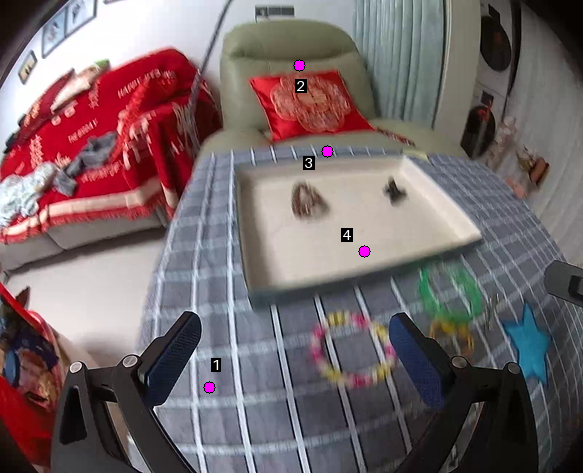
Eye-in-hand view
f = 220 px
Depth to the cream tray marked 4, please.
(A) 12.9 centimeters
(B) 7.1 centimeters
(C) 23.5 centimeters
(C)
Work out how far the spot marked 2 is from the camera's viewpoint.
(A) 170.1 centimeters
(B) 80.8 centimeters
(B)
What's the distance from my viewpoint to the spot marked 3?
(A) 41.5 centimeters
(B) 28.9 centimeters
(A)
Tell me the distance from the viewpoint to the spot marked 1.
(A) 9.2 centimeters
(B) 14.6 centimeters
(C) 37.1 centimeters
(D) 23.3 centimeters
(B)
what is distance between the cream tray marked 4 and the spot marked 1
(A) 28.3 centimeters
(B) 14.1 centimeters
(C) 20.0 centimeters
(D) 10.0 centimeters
(C)
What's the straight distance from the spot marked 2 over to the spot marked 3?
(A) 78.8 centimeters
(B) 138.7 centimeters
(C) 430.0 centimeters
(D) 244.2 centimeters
(A)
